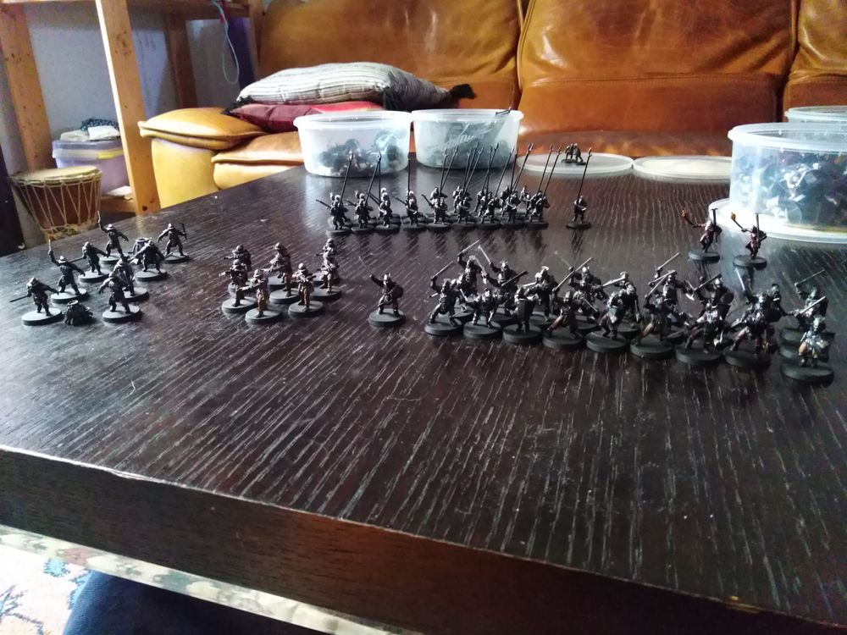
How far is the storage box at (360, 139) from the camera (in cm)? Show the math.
Edge pixels: (300, 147), (410, 141)
Real size ≈ 17.3 cm
Size in the image = √((410 - 300)² + (147 - 141)²) = 110 px
Focal length ≈ 640 px
Depth = focal length × real size / size in the image = 640 × 17.3 / 110 = 100.7 cm
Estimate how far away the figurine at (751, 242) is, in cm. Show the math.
Edge pixels: (756, 213), (761, 268)
Real size ≈ 4.5 cm
Size in the image = √((761 - 756)² + (268 - 213)²) = 55 px
Depth = focal length × real size / size in the image = 640 × 4.5 / 55 = 52.4 cm
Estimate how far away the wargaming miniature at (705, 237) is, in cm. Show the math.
Edge pixels: (686, 211), (695, 260)
Real size ≈ 4.3 cm
Size in the image = √((695 - 686)² + (260 - 211)²) = 50 px
Depth = focal length × real size / size in the image = 640 × 4.3 / 50 = 55.0 cm
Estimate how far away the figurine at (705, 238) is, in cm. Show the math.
Edge pixels: (686, 211), (695, 261)
Real size ≈ 4.3 cm
Size in the image = √((695 - 686)² + (261 - 211)²) = 51 px
Depth = focal length × real size / size in the image = 640 × 4.3 / 51 = 54.0 cm
